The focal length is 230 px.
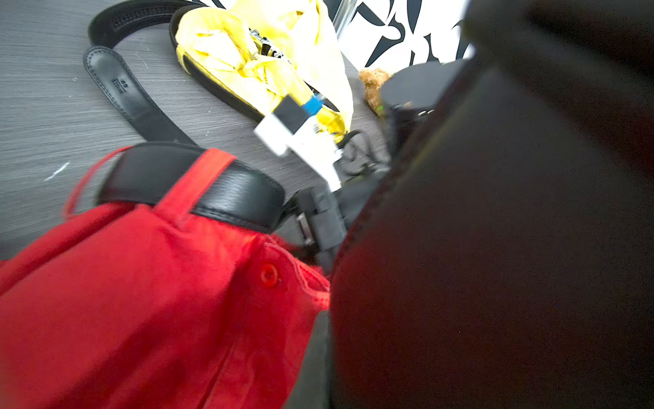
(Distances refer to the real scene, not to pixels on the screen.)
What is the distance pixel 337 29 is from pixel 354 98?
0.335m

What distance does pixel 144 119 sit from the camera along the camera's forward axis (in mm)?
267

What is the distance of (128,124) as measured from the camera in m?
0.256

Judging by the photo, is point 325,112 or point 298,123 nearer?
point 298,123

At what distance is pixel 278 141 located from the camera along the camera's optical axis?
21.5cm

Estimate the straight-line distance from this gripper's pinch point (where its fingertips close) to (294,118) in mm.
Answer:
165

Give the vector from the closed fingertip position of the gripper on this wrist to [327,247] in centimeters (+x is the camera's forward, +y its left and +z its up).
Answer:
(8.4, 0.4, 1.3)

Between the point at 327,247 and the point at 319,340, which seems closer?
the point at 319,340

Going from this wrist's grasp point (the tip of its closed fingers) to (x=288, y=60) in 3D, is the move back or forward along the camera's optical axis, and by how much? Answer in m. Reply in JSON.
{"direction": "forward", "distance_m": 0.279}

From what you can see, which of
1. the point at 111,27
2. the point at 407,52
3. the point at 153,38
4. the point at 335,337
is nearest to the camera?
the point at 335,337

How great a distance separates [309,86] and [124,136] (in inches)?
10.55

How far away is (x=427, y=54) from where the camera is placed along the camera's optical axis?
65.6 centimetres

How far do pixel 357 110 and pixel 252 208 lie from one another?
49.1cm

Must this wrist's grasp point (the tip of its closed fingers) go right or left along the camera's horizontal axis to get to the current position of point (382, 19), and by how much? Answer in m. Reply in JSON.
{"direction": "right", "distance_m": 0.148}

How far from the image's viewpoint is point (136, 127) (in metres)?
0.257

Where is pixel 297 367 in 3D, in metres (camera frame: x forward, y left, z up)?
(0.154, 0.024, -0.108)

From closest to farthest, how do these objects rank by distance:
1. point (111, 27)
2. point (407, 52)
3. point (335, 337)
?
point (335, 337), point (111, 27), point (407, 52)

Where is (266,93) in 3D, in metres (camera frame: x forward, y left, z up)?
(0.365, 0.106, 0.154)

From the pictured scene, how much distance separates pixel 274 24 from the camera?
1.257 ft

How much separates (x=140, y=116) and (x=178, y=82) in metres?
0.090

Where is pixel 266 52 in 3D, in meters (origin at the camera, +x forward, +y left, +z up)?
(0.372, 0.108, 0.219)

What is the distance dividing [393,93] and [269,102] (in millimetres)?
264

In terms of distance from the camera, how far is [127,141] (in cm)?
24.5

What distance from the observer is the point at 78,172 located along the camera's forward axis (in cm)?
20.8

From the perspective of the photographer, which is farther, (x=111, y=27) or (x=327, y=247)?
(x=111, y=27)

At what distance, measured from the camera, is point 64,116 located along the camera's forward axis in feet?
0.749

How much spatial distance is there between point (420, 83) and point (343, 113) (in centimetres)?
28.4
